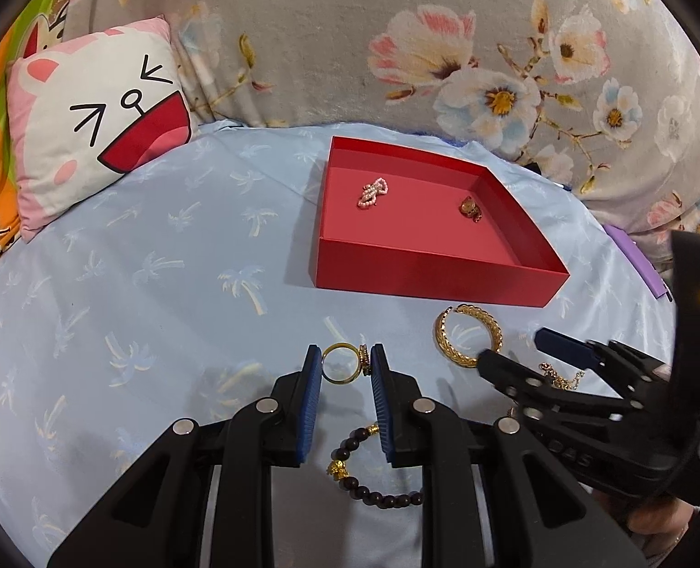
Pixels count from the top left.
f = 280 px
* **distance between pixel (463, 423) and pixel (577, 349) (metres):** 0.149
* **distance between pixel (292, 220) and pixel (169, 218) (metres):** 0.140
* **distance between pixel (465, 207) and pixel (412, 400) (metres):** 0.323
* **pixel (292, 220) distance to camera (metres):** 0.279
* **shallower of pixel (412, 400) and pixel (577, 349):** pixel (412, 400)
